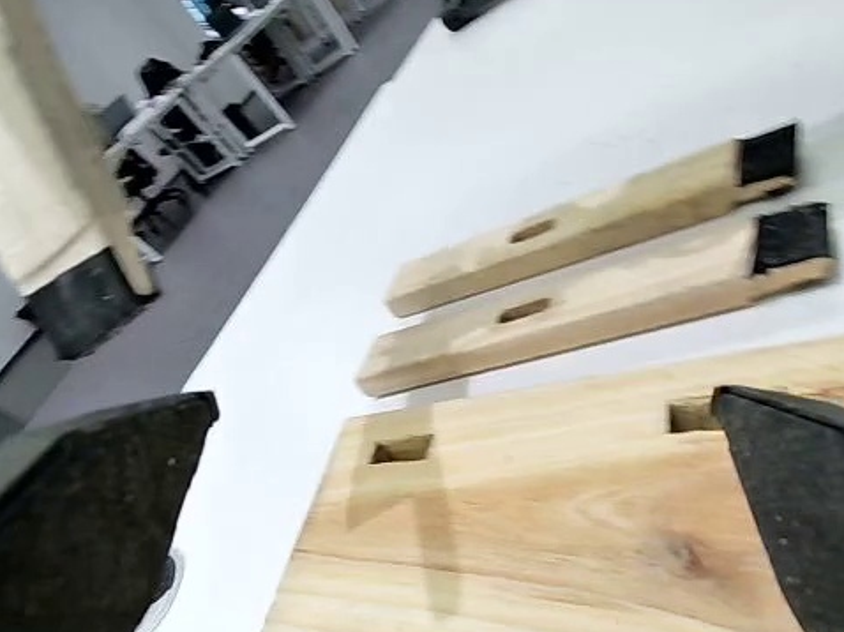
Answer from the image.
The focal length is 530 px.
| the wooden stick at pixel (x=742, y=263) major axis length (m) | 0.244 |
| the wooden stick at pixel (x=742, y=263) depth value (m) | 0.213 |
